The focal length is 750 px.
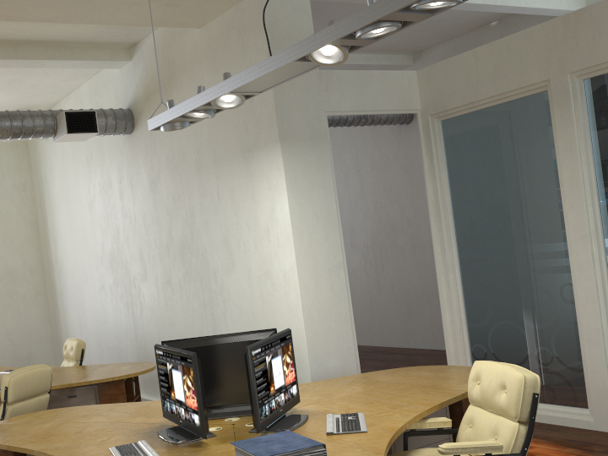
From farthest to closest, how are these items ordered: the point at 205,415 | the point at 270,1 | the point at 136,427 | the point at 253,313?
the point at 253,313
the point at 270,1
the point at 136,427
the point at 205,415

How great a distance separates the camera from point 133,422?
5116 mm

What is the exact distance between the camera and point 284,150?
6760mm

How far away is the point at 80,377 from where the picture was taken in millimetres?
7564

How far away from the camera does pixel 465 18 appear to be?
10199mm

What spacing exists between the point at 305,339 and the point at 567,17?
3.38m

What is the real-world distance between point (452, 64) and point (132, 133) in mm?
3780

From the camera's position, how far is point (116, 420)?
525 centimetres

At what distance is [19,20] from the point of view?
641cm

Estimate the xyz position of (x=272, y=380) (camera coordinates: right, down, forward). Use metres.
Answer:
(-0.19, 0.94, 4.61)

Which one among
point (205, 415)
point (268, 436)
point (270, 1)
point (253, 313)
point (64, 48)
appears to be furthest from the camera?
point (64, 48)

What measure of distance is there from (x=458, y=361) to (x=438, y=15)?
447cm

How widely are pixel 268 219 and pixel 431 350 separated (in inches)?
223

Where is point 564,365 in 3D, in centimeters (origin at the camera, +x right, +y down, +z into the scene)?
(221, 120, 696)

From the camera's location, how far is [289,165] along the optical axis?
6.78 m

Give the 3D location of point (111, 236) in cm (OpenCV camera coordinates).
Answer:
(-258, 10, 981)

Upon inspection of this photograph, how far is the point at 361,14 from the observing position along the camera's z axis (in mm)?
3923

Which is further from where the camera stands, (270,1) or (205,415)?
(270,1)

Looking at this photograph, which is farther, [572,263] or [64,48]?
[64,48]

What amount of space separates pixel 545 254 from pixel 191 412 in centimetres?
386

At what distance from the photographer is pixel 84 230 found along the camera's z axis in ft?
34.6

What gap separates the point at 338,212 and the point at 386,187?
5451 mm

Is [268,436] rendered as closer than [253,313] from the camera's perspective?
Yes
